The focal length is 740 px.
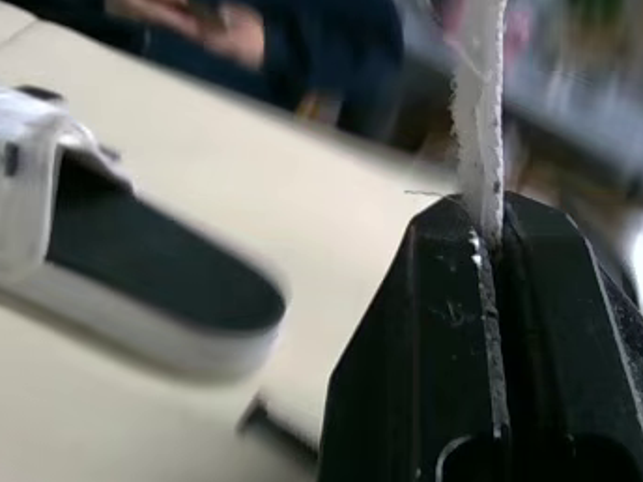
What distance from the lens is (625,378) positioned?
60 mm

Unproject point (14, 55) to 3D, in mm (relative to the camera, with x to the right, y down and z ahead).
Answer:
(-220, -135, 546)

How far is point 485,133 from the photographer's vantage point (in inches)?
3.03

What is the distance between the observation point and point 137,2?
915 mm

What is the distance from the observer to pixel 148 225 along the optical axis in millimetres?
400

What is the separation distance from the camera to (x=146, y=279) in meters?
0.361

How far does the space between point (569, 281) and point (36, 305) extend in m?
0.316

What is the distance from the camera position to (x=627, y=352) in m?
0.064

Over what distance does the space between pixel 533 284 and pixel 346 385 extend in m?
0.020

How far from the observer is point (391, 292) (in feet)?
0.233

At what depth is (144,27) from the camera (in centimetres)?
93.5

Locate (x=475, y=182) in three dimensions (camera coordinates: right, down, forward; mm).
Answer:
(17, -6, 79)

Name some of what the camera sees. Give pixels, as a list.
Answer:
- strap [496, 30]
